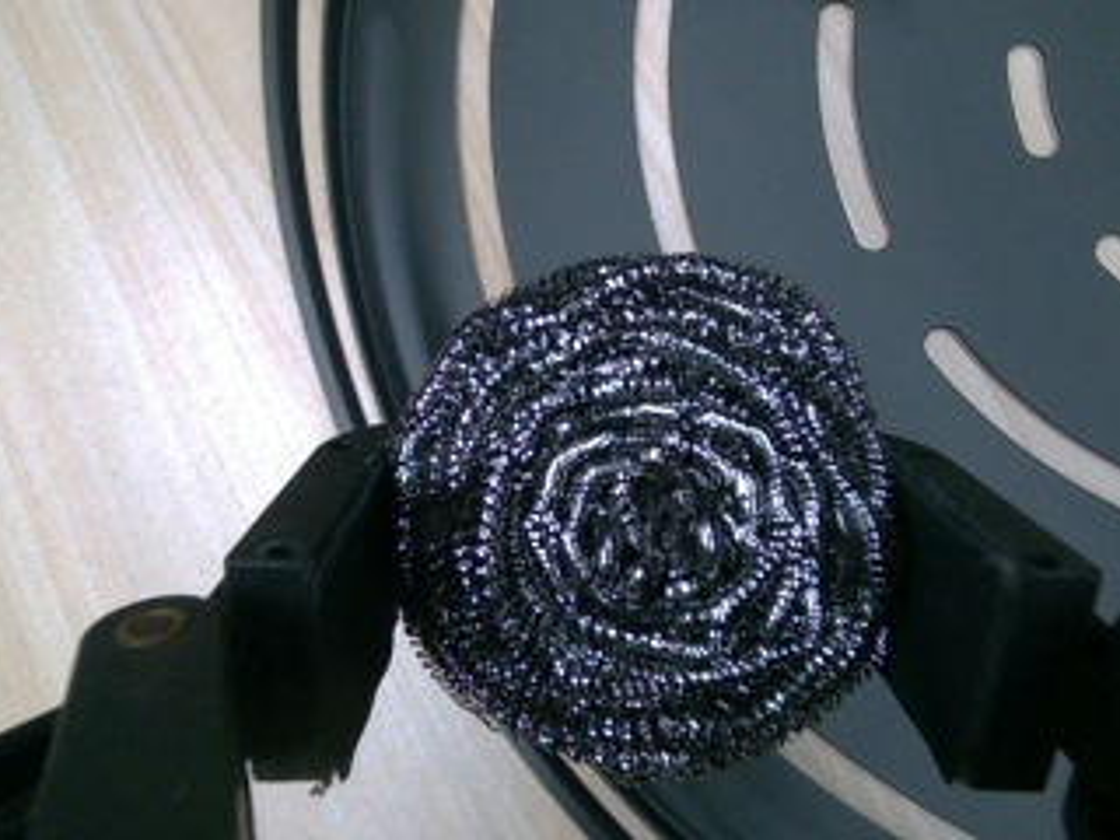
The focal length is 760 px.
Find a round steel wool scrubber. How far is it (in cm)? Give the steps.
Pixel: (645, 484)
Edges: (631, 261), (659, 775)
Span in pixels = sqrt((659 - 631)**2 + (775 - 261)**2) = 515 px
Real span ~ 4.6 cm
Depth = focal length * real span / span in pixels = 760 * 4.6 / 515 = 6.8 cm
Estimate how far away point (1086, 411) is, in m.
0.156
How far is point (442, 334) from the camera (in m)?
0.166
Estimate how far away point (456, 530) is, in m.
0.068
